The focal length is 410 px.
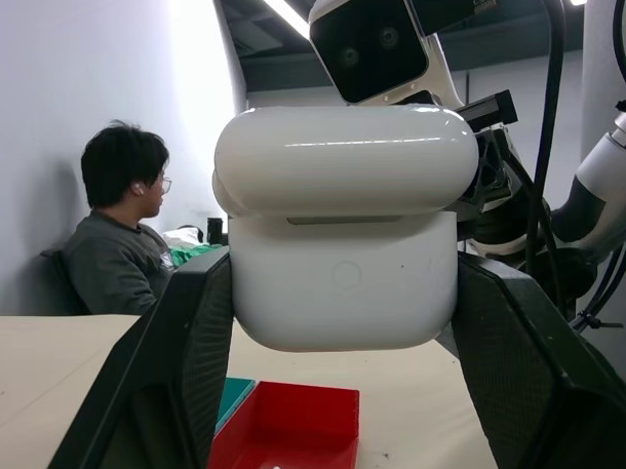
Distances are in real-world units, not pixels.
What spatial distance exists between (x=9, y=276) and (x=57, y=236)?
6.24 inches

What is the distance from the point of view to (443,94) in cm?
17.3

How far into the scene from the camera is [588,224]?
12.08 inches

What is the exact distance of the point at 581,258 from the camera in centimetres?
28.8

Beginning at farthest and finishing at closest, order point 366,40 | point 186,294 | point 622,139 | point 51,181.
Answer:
point 51,181, point 622,139, point 366,40, point 186,294

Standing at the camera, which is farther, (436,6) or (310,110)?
(436,6)

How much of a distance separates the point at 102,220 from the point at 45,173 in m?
0.19

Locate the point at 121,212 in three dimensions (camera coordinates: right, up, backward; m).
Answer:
(-0.447, 0.050, -0.938)

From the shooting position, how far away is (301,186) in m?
0.07

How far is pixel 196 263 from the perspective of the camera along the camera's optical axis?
84 millimetres

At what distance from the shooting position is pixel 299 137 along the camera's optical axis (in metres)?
0.07

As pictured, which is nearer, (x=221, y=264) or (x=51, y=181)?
(x=221, y=264)

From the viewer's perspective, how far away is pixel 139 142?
0.94m

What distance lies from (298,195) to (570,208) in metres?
0.32

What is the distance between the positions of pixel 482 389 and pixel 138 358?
6.2cm

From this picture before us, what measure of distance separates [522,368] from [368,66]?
0.464ft

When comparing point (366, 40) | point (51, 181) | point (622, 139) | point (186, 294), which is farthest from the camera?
point (51, 181)

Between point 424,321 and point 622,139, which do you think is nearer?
point 424,321

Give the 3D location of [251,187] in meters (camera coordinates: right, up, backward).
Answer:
(-0.011, 0.008, -0.073)

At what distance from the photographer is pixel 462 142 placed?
74 millimetres

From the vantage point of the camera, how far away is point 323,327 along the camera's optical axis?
8.5 cm

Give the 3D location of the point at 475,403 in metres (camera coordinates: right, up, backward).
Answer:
(0.033, -0.034, -0.080)
